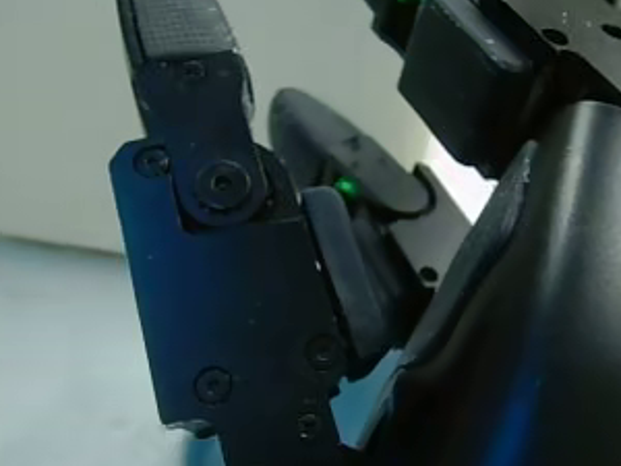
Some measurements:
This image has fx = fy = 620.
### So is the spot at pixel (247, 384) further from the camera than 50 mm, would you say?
Yep.

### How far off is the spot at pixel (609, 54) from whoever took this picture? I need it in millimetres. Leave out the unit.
90

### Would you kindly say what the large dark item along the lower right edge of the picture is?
It is a smooth, rounded black part that looks like a piece of the robot hand or gripper.

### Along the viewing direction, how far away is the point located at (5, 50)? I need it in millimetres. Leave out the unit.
231

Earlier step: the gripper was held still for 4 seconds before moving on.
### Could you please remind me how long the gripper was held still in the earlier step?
The gripper was held still for 4 seconds.

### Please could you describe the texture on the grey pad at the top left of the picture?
A fine grid-like texture

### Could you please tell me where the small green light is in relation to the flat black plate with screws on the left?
To the right of it

